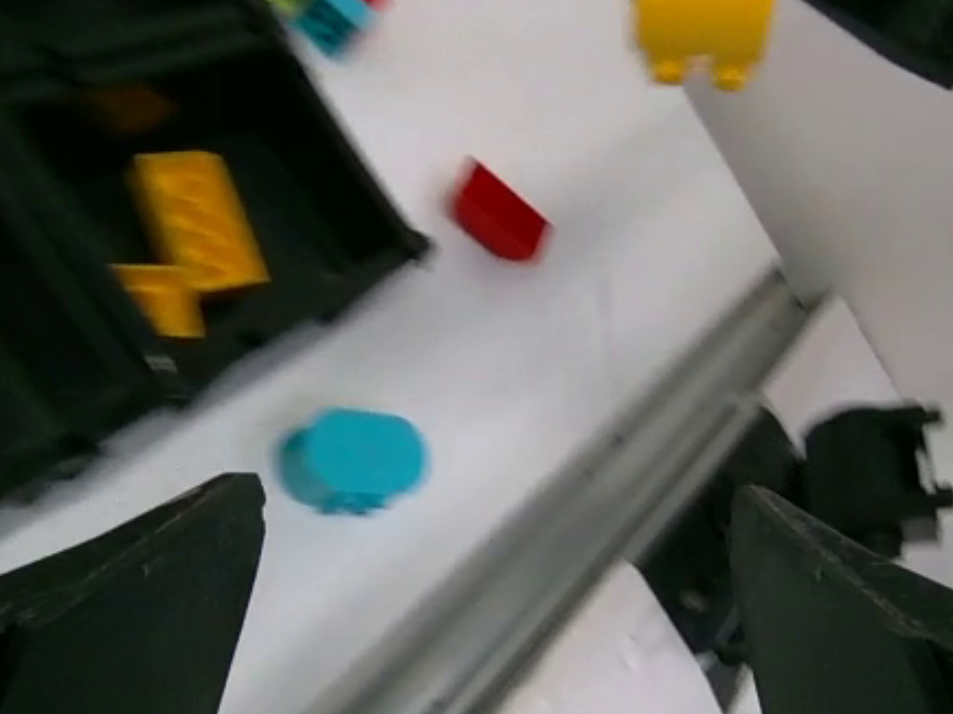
As a shutter curtain closes across the frame starting from the left, which is hidden last, the cyan round lego at (350, 460) or the red lego at (499, 212)? The red lego
When the wrist drifts left in the image from above the cyan round lego at (350, 460), is it going toward or away from the red lego at (499, 212)? Away from
Printing this photo line by line beginning at the top, would the red lego at (499, 212) start printing later than the cyan round lego at (350, 460)? No
